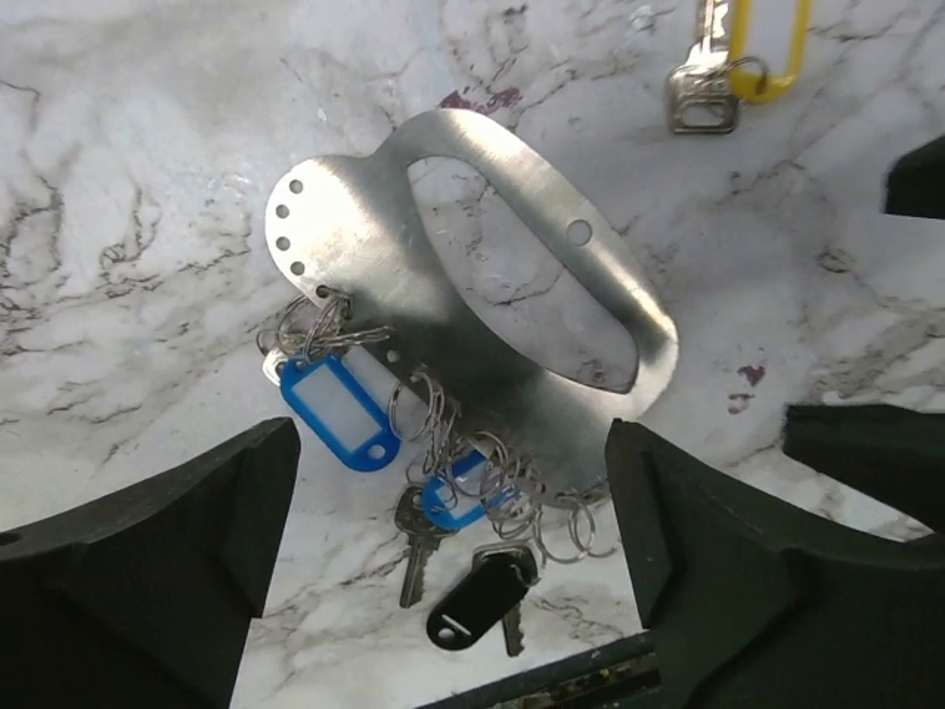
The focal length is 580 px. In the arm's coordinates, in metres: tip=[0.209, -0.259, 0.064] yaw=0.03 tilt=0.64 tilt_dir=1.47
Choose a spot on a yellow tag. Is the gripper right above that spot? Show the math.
Yellow tag: pixel (770, 28)
Where the gripper would land: (444, 384)
Gap right in the image ≈ 0.098 m
Gap up in the image ≈ 0.109 m
Image right, in the arm's axes = (cos(yaw), sin(yaw)) = (cos(0.03), sin(0.03)) = (1.000, 0.030)
Image up, in the arm's axes = (-sin(yaw), cos(yaw)) = (-0.030, 1.000)
Move = gap right × image right + gap up × image up = 0.098 × (1.000, 0.030) + 0.109 × (-0.030, 1.000) = (0.095, 0.112) m
Goal = tip + move = (0.209, -0.259) + (0.095, 0.112) = (0.304, -0.147) m
Length of the move = √(0.095² + 0.112²) = 0.147 m
Lined up (within 0.02 m)? 0.147 ≥ 0.02, so no
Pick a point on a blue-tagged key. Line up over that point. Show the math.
Blue-tagged key: pixel (322, 392)
Where the gripper would land: (444, 384)
Gap right in the image ≈ -0.041 m
Gap up in the image ≈ -0.002 m
Image right, in the arm's axes = (cos(yaw), sin(yaw)) = (cos(0.03), sin(0.03)) = (1.000, 0.030)
Image up, in the arm's axes = (-sin(yaw), cos(yaw)) = (-0.030, 1.000)
Move = gap right × image right + gap up × image up = -0.041 × (1.000, 0.030) + (-0.002) × (-0.030, 1.000) = (-0.041, -0.003) m
Goal = tip + move = (0.209, -0.259) + (-0.041, -0.003) = (0.168, -0.262) m
Length of the move = √((-0.041)² + (-0.003)²) = 0.041 m
Lined up already (within 0.02 m)? 0.041 ≥ 0.02, so no
